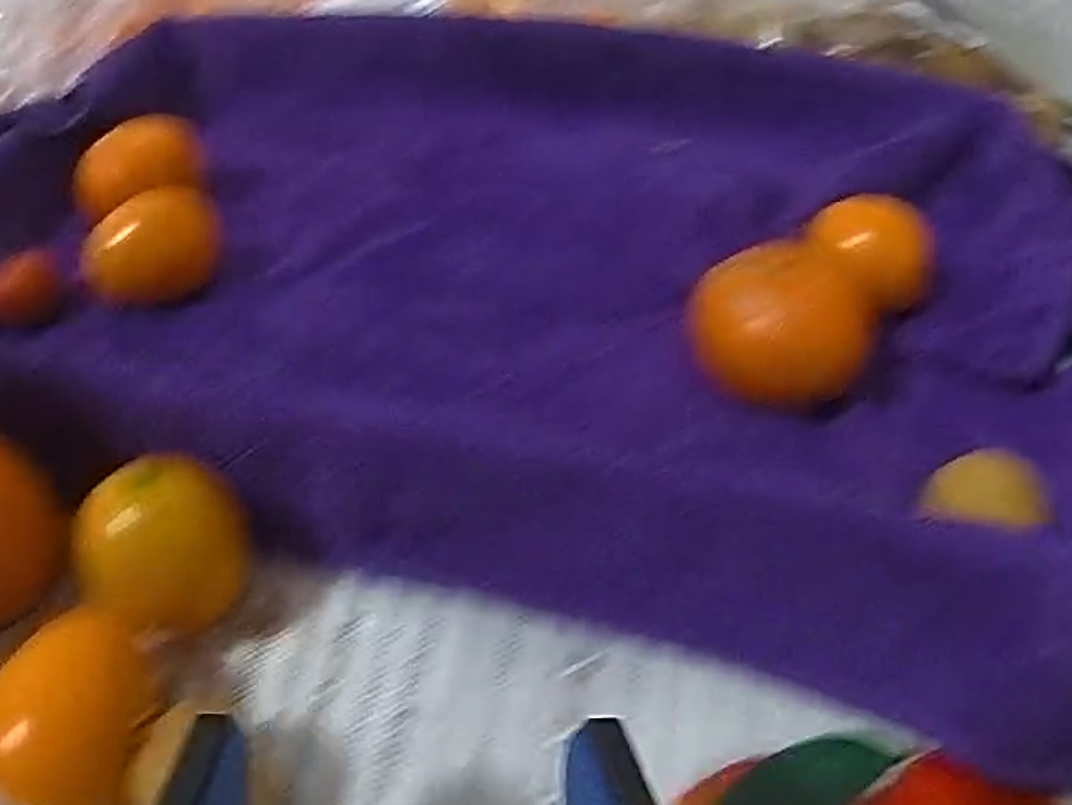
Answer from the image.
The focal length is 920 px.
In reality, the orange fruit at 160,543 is 3 cm wide.
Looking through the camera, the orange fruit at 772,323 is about 18 cm away.
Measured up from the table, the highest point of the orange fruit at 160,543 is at 3 cm.
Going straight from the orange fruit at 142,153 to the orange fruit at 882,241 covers 21 cm.
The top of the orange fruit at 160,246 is 3 cm above the table.
